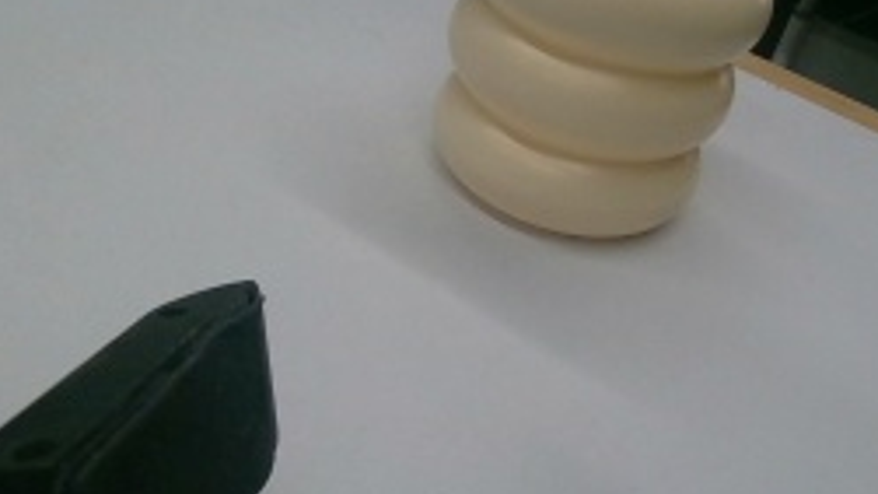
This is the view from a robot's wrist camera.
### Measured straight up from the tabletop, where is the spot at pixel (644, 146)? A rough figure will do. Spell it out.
four centimetres

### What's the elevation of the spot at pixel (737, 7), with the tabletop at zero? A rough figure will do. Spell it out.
nine centimetres

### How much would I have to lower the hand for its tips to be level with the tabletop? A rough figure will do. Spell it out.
eight centimetres

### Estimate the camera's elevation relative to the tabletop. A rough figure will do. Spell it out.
fifteen centimetres

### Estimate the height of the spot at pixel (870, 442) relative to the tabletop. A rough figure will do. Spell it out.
zero centimetres

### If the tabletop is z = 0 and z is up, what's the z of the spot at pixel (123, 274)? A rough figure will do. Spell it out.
zero centimetres

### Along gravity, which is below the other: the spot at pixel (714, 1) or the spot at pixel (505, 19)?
the spot at pixel (505, 19)

